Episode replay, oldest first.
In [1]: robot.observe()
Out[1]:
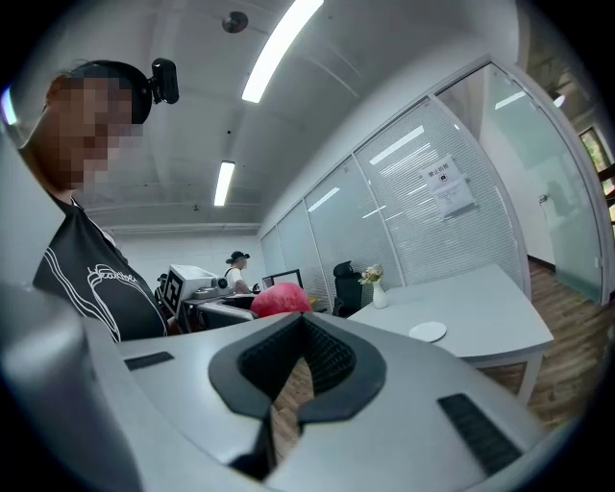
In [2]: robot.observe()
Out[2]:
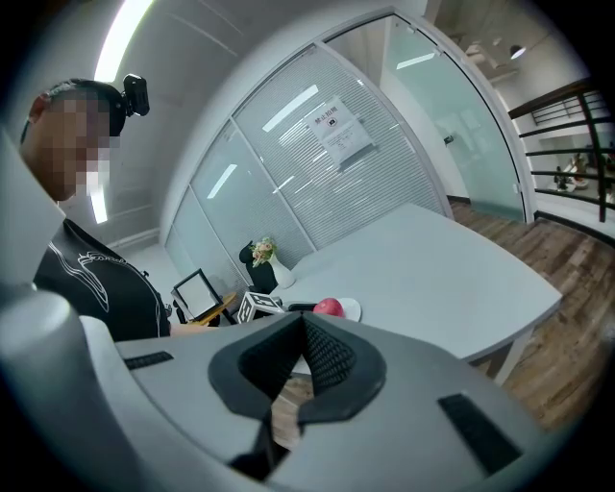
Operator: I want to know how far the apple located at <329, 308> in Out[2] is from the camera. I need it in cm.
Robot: approx. 32 cm
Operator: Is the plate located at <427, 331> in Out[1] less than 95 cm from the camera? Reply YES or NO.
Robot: YES
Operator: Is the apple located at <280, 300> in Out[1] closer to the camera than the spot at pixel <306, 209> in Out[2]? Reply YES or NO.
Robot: YES
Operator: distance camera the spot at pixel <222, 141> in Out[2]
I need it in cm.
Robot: approx. 129 cm
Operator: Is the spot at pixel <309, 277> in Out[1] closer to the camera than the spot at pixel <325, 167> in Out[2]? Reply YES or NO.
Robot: NO
